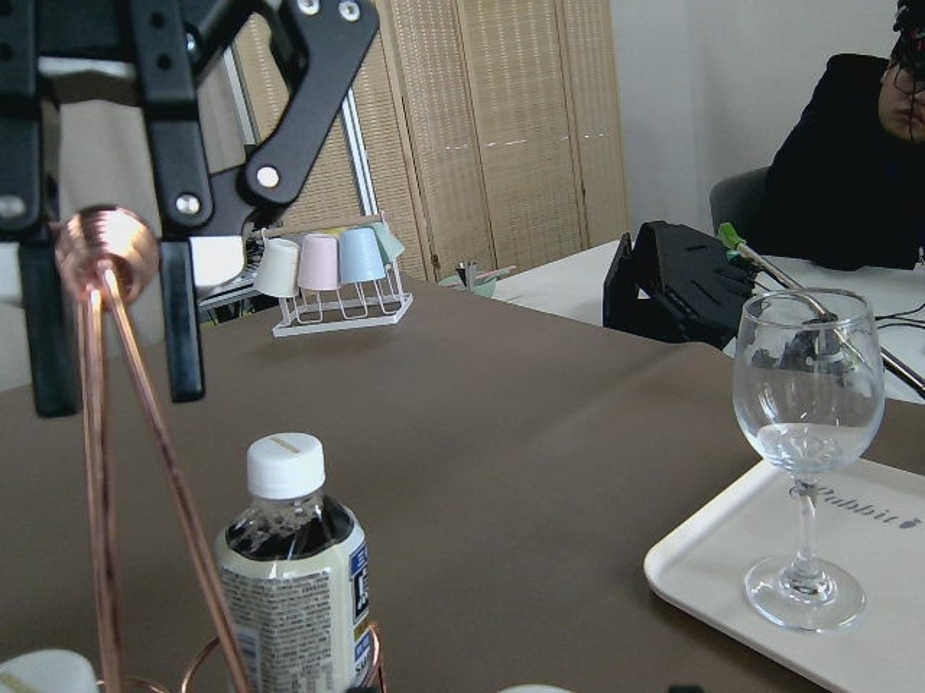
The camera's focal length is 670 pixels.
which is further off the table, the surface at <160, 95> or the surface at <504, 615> the surface at <160, 95>
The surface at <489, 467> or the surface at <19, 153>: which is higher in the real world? the surface at <19, 153>
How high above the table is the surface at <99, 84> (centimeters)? 35.2 cm
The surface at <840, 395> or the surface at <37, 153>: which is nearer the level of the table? the surface at <840, 395>
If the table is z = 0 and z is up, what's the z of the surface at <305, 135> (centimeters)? 33.1 cm
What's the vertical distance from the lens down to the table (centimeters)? 33.4 cm
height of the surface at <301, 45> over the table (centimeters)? 35.4 cm
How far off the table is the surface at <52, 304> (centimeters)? 30.5 cm
